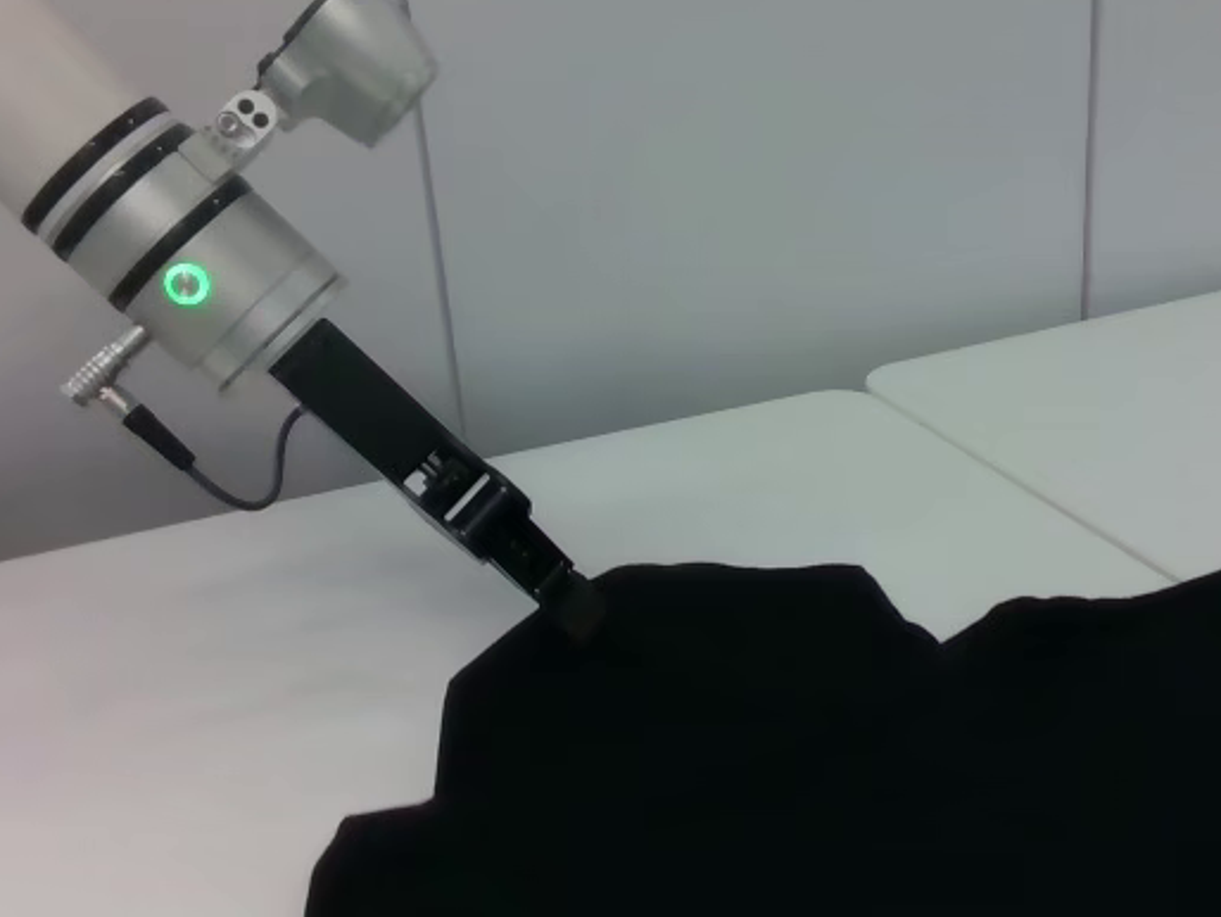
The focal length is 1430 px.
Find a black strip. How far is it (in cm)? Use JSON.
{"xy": [136, 115], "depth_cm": 42.9}
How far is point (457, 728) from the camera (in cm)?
50.9
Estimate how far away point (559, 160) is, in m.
0.786
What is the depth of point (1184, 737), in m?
0.474
